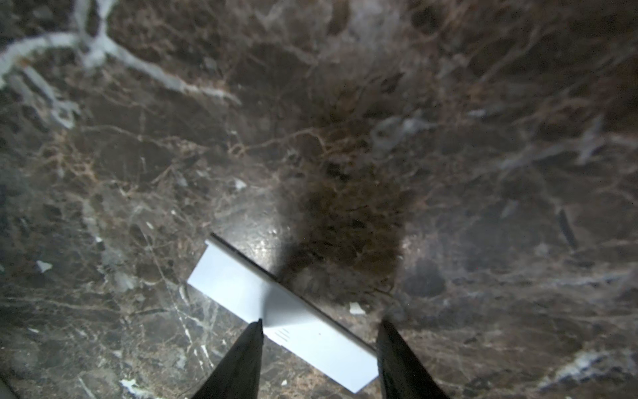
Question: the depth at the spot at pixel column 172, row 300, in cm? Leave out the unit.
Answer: 10.6

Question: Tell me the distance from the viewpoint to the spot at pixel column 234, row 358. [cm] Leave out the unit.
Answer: 7.1

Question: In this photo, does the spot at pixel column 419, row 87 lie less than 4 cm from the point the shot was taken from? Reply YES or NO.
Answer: NO

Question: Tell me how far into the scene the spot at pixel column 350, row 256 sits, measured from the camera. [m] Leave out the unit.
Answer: 0.089

